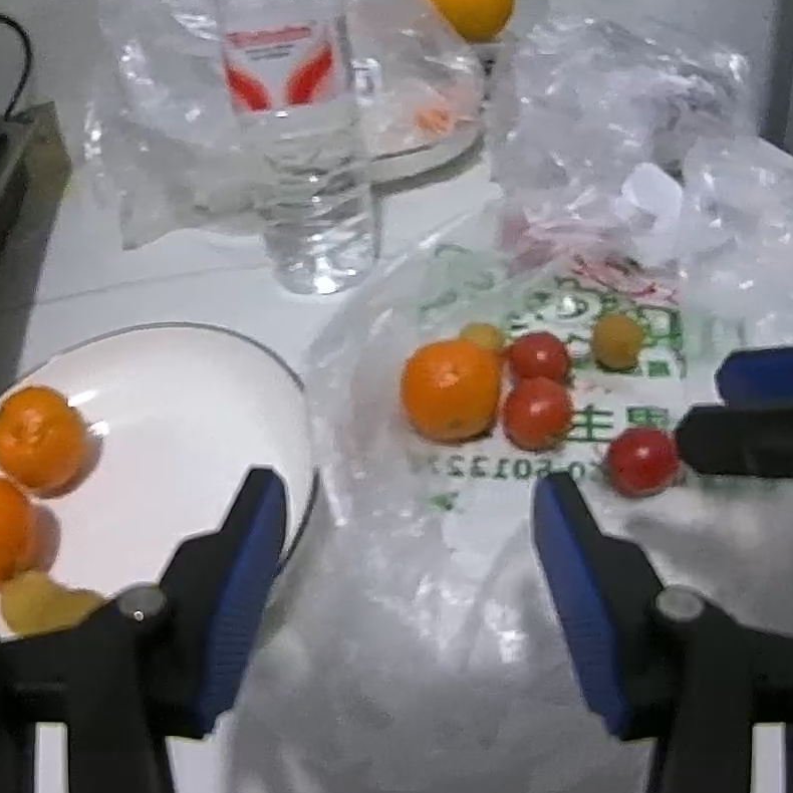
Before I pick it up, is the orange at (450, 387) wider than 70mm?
no

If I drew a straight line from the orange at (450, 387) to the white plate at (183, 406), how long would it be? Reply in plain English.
Just about 123mm.

